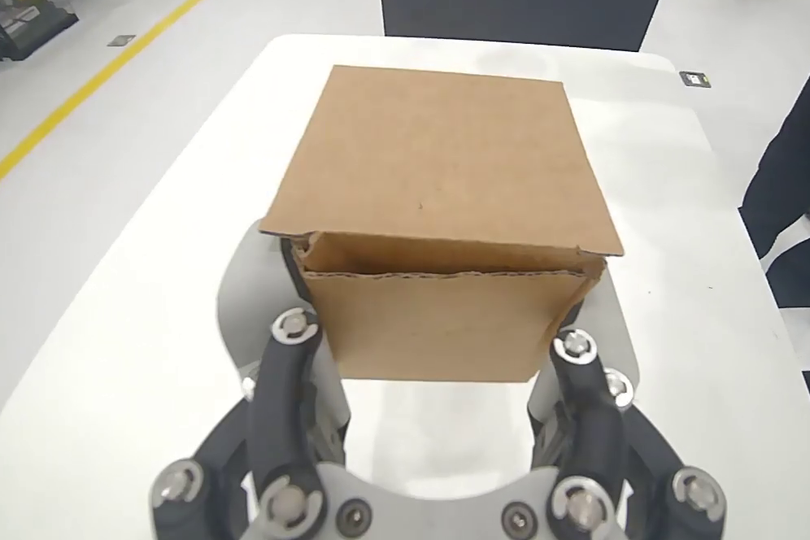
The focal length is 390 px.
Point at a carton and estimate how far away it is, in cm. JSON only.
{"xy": [442, 172], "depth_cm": 10.1}
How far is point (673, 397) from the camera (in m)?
0.266
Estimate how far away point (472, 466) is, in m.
0.246
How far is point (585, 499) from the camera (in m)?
0.062
